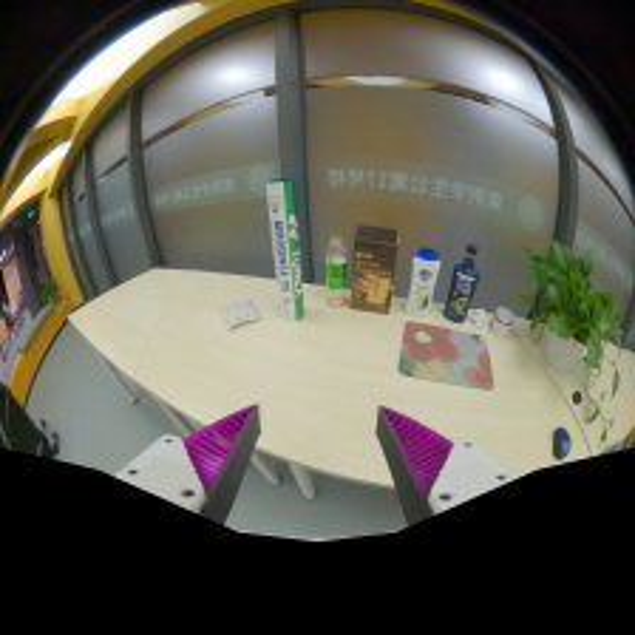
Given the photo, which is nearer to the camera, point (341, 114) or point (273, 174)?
point (341, 114)

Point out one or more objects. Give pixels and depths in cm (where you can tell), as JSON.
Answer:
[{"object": "dark bottle", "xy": [463, 284], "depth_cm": 59.9}, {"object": "tall green-and-white box", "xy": [284, 250], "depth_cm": 58.2}, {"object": "brown carton", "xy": [375, 270], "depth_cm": 64.9}, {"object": "green bottle", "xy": [335, 270], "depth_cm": 68.7}, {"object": "flat patterned mat", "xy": [446, 350], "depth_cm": 58.0}, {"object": "leafy plant", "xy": [576, 299]}]

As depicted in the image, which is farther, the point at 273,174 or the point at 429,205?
the point at 273,174

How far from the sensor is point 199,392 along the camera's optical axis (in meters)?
0.509

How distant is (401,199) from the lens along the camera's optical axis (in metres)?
0.703

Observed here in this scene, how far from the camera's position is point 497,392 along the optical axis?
1.484 ft

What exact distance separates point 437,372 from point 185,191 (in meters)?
1.197

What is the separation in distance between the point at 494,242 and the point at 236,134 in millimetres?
996

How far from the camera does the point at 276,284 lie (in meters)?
0.901

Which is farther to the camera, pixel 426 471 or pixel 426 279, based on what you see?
pixel 426 279

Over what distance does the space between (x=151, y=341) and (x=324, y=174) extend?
0.785 meters

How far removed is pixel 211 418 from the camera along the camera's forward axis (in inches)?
17.90

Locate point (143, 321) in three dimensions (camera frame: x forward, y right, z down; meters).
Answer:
(0.750, -0.646, 0.019)

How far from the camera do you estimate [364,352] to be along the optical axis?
0.599 m

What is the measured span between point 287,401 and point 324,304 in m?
0.367

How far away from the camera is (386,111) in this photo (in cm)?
53.6

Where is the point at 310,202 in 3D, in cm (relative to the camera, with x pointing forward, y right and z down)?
(81.0, -2.6, -40.1)

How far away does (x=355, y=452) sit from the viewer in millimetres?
393
